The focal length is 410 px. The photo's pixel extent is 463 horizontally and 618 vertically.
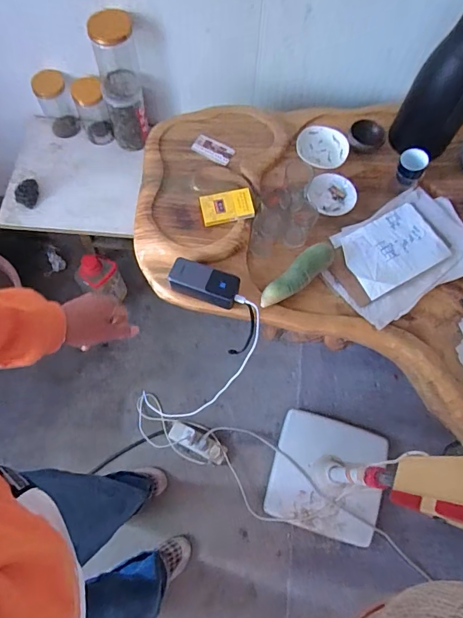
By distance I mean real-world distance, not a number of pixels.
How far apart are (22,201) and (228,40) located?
65.4 cm

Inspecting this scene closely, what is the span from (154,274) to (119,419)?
68.7cm

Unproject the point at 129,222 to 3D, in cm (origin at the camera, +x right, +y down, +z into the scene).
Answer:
(-27.1, -22.6, 108.8)

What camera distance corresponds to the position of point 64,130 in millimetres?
1203

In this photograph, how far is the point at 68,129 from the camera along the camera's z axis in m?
1.204

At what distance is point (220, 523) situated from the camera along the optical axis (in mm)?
1231

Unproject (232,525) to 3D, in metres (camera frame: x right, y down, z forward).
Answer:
(0.001, 0.656, 1.228)

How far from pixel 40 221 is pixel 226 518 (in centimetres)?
101.1

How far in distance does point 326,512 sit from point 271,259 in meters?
0.810

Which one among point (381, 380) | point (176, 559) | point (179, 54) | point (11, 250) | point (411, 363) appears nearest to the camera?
point (411, 363)

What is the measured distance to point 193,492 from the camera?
4.111ft

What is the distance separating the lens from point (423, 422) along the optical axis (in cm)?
131.3

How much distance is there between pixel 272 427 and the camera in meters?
1.325

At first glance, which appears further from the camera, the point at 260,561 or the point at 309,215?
the point at 260,561

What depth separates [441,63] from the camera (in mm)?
781

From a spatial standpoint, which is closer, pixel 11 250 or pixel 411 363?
pixel 411 363

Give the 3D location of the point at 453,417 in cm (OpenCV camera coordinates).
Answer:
(42.5, 20.8, 78.6)

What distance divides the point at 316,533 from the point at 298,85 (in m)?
1.238

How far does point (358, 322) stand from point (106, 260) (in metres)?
0.818

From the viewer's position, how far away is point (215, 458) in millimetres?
1273

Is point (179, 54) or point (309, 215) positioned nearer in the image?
point (309, 215)

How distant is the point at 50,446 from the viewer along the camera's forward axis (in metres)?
1.284

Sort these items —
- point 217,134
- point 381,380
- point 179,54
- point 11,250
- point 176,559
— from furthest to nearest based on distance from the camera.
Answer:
1. point 11,250
2. point 381,380
3. point 176,559
4. point 179,54
5. point 217,134
